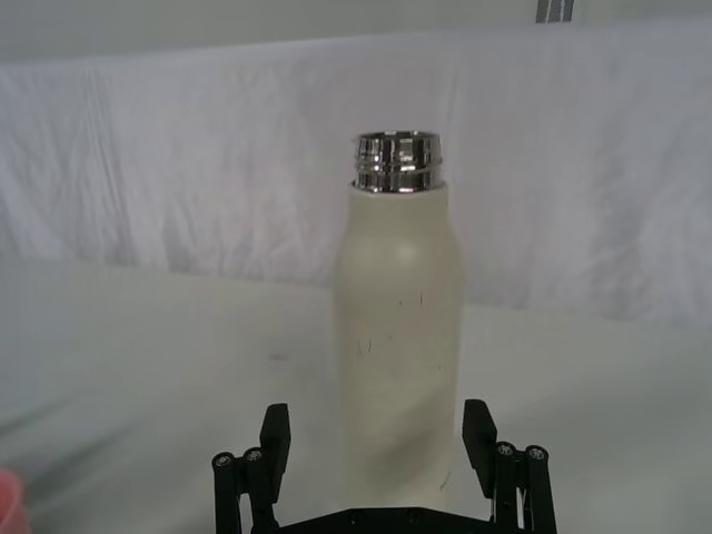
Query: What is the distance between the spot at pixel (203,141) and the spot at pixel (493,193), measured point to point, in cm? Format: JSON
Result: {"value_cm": 39.9}
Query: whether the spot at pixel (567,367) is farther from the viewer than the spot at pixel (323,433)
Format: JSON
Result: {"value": true}
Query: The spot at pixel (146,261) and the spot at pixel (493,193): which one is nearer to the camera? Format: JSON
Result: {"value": "spot at pixel (493,193)"}
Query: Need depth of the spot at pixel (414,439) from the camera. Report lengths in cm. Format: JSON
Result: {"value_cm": 21.5}
